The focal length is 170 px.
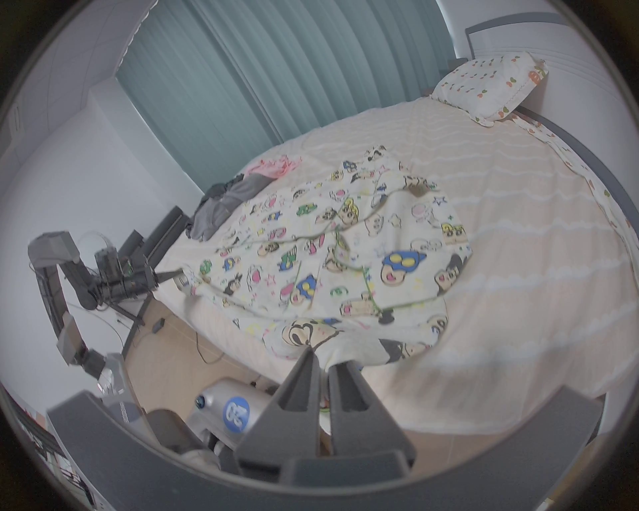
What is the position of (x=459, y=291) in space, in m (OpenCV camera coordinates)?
(0.151, 0.039, 0.152)

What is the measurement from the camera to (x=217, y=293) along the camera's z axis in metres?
0.33

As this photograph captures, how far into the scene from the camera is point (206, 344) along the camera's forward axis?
0.89 metres

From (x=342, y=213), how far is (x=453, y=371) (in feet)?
0.88

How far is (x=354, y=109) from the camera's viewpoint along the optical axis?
114.4 centimetres

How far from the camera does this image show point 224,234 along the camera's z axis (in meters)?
0.54

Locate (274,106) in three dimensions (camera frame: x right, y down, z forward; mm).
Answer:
(-405, -1344, 1225)

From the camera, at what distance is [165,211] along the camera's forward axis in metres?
1.87

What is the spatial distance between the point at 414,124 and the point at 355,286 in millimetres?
648

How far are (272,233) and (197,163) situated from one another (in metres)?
2.42

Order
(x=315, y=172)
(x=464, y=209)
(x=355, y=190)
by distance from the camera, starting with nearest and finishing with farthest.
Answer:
1. (x=464, y=209)
2. (x=355, y=190)
3. (x=315, y=172)

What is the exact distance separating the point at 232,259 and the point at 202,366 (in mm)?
910

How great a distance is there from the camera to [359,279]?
0.686 feet

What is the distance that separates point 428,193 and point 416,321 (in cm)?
22.4

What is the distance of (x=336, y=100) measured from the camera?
1.11 m

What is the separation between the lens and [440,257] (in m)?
0.17

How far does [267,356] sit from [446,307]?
23.2 centimetres

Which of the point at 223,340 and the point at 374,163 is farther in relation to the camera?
the point at 374,163

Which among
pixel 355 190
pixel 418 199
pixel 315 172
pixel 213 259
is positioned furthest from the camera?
pixel 315 172

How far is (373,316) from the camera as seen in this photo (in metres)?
0.18

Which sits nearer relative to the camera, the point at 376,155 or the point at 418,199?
the point at 418,199

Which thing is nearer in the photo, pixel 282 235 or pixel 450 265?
pixel 450 265

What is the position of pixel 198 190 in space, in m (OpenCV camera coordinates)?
(-1.841, -0.998, 2.215)
